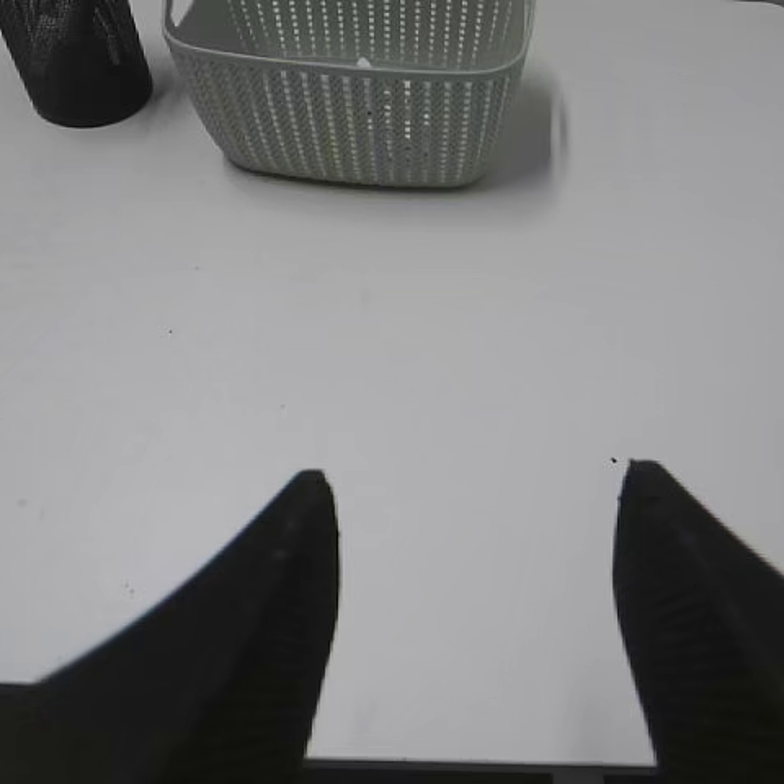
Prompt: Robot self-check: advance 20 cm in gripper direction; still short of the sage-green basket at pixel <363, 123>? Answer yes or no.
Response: yes

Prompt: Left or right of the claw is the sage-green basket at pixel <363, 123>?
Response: Left, I think.

